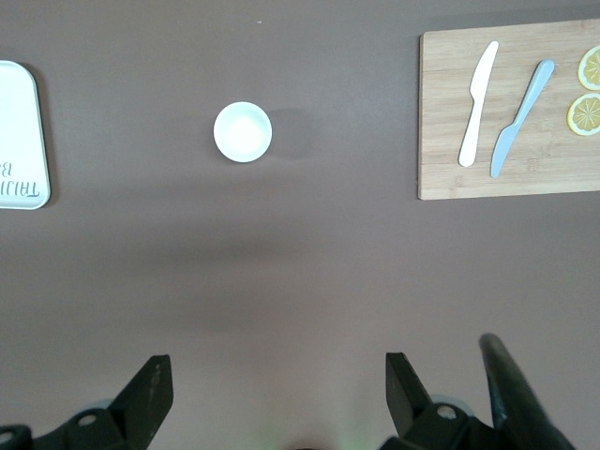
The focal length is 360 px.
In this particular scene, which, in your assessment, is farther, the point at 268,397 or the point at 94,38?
the point at 268,397

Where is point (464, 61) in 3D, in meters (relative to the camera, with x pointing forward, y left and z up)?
(0.510, -0.230, 0.234)

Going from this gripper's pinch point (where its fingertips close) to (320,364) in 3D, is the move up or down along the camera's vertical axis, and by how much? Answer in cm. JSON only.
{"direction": "down", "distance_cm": 18.5}

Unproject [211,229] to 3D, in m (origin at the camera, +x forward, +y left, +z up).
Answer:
(0.589, 0.148, -0.004)

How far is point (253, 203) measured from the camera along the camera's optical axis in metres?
0.578

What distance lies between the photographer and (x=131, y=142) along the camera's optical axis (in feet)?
1.831

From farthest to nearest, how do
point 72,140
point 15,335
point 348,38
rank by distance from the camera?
point 15,335 > point 72,140 > point 348,38

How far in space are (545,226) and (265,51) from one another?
1.681 ft

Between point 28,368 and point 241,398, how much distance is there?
393 millimetres

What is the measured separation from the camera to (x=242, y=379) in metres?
0.654

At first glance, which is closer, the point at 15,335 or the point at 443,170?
the point at 443,170

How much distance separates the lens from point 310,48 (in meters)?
0.522

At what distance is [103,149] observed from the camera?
0.562m

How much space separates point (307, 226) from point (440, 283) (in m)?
0.243

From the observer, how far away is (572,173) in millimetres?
547

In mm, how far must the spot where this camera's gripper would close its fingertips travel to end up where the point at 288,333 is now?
484

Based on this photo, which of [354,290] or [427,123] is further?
[354,290]

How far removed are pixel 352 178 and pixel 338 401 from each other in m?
0.408

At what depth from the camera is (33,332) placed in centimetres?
64.1

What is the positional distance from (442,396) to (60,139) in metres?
0.781

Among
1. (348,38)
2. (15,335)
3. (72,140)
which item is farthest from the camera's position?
(15,335)

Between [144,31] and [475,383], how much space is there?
0.793m

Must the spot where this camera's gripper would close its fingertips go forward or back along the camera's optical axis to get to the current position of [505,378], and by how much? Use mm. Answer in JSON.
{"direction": "back", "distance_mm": 33}

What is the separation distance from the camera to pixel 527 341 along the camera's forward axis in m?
0.626

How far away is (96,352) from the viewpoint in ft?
2.125

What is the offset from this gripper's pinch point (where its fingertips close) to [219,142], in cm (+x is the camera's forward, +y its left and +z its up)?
(33.3, 10.2, 17.6)

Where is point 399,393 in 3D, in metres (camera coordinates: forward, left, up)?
(0.124, -0.034, -0.058)
